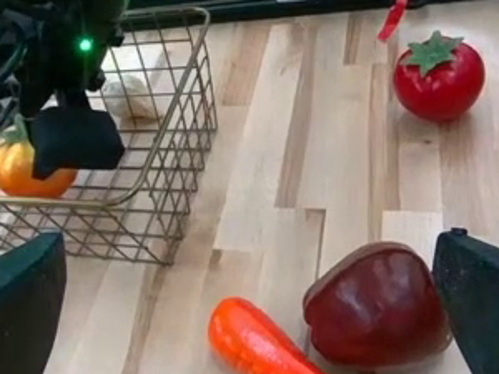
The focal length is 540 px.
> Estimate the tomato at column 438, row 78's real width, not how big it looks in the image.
6.9 centimeters.
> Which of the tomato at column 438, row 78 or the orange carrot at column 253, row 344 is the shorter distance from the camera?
The orange carrot.
